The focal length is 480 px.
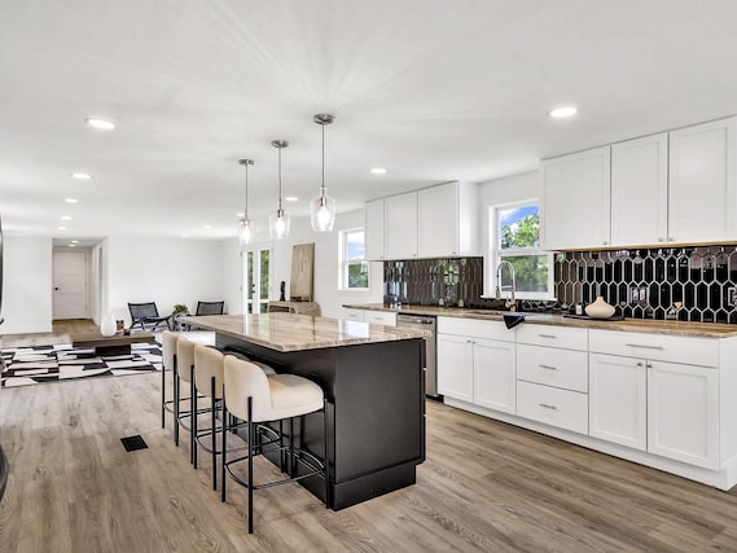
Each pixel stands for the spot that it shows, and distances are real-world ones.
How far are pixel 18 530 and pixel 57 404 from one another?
2.74 m

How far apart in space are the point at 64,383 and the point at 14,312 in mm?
6621

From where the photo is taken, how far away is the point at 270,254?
32.8ft

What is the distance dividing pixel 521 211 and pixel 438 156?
131 centimetres

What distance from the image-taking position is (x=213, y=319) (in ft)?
13.0

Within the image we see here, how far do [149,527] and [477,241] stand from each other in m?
3.83

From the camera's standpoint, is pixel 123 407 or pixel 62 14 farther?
pixel 123 407

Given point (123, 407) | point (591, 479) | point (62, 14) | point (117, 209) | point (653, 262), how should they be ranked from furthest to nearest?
point (117, 209)
point (123, 407)
point (653, 262)
point (591, 479)
point (62, 14)

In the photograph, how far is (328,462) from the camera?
268 centimetres

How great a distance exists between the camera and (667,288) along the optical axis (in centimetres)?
359

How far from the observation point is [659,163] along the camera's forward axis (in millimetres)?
3302

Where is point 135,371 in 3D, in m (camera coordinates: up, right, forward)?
(-1.25, -3.08, 6.39)

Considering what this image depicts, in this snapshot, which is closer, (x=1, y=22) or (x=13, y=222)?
(x=1, y=22)

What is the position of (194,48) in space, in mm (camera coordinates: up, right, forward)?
(1002, -763, 2124)

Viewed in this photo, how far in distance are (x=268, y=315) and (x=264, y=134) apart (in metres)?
1.76

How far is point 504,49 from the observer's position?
214 cm

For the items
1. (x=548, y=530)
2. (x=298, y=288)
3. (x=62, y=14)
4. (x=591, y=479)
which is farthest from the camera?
(x=298, y=288)

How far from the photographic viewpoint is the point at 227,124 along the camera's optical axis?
3.19m

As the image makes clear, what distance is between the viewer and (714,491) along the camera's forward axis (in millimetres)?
2837

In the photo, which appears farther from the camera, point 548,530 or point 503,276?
point 503,276

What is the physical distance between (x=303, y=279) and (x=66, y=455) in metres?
5.16

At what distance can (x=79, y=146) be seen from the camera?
12.1 ft

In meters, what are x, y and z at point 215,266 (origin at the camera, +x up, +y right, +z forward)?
(0.27, -4.06, 12.84)
